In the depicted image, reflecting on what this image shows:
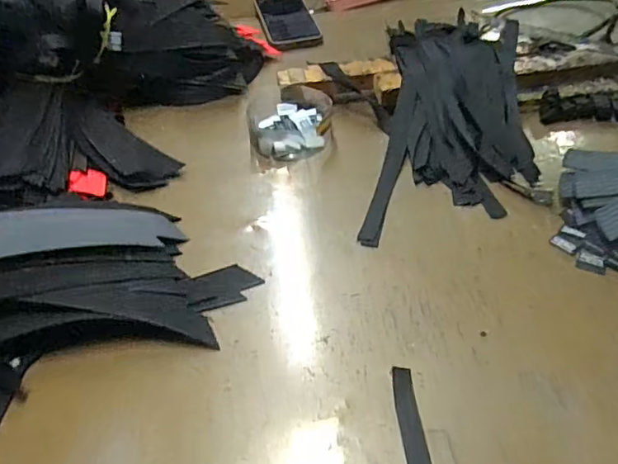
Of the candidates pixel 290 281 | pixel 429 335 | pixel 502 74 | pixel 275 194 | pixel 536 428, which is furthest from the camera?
pixel 502 74

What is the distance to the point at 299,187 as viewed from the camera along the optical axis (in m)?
0.558

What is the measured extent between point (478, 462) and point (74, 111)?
0.526 meters

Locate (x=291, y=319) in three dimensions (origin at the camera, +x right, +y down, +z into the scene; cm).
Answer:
(-1.5, 7.4, 43.6)

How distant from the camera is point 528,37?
67.1cm

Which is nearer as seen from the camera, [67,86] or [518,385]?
[518,385]

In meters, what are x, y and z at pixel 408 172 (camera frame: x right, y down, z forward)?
(0.108, -0.065, 0.559)

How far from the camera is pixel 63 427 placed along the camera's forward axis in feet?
1.260

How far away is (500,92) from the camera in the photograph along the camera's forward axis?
598 mm

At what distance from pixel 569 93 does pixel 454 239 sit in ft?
0.894

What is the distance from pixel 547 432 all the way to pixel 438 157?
0.964ft

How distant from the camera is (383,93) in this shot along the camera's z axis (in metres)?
0.613

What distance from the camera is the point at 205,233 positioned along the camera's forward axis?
1.679 ft

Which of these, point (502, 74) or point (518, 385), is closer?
point (518, 385)

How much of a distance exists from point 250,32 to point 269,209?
358 millimetres

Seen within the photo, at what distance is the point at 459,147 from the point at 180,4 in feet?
1.332

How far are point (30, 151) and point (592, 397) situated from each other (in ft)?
1.851

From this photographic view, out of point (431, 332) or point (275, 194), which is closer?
point (431, 332)

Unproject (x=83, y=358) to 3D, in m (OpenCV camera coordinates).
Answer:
(-0.184, 0.103, 0.419)

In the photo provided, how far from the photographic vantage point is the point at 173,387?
0.402 m

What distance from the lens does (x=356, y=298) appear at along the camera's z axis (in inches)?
17.76

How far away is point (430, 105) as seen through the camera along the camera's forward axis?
1.893 ft

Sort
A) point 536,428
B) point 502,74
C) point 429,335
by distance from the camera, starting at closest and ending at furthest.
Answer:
1. point 536,428
2. point 429,335
3. point 502,74
